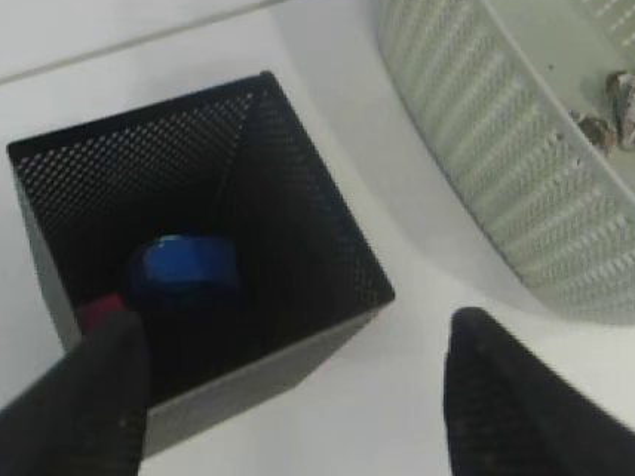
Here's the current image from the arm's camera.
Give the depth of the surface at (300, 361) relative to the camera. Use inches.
approx. 7.9 inches
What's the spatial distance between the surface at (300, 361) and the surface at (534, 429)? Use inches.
approx. 4.6 inches
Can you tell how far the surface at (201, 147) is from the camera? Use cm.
approx. 20.7 centimeters
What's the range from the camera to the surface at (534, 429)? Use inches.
approx. 3.4 inches
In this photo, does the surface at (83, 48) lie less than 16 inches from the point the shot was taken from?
yes
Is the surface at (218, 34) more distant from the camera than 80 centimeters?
no
